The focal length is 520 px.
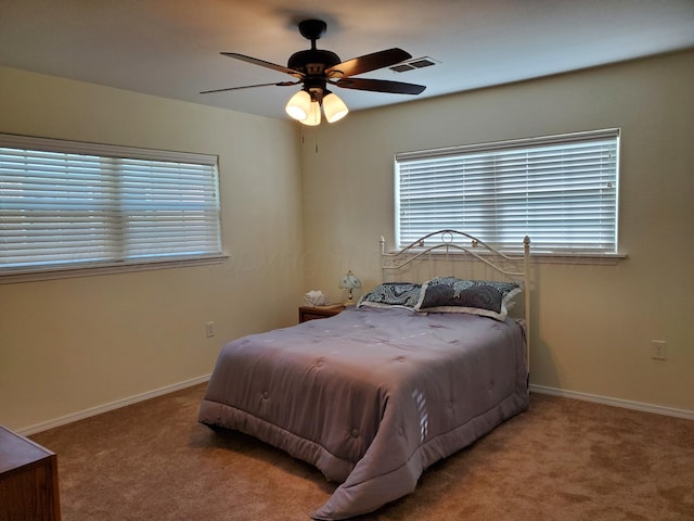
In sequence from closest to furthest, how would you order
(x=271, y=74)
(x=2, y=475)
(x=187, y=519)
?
(x=2, y=475) → (x=187, y=519) → (x=271, y=74)

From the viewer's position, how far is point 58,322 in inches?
141

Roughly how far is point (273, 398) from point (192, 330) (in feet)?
5.83

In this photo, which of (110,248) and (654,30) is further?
(110,248)

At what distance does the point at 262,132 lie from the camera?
495 cm

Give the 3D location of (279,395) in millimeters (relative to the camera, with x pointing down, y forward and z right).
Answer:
(757, 2895, -380)

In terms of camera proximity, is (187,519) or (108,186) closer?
(187,519)

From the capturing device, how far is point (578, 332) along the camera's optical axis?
3.81 metres

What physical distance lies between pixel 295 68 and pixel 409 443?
1.95 meters

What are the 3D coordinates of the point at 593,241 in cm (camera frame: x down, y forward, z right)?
(-14, 375, 179)

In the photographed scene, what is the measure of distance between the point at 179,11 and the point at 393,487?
8.05ft

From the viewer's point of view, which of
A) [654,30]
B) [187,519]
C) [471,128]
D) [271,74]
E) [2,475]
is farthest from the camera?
[471,128]

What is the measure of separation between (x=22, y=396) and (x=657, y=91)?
15.3 feet

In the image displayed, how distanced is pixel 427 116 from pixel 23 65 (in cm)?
299

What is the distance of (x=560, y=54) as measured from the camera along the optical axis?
3281 mm

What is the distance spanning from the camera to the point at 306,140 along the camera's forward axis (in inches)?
209

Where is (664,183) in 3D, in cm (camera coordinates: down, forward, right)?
(-51, 343, 211)

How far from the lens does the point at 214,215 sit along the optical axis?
4.59 m

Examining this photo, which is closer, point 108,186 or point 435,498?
point 435,498

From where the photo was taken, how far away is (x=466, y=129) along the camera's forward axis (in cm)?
424

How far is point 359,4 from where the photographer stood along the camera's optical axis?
2459 mm

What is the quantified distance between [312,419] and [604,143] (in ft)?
9.11

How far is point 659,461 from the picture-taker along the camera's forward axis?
111 inches
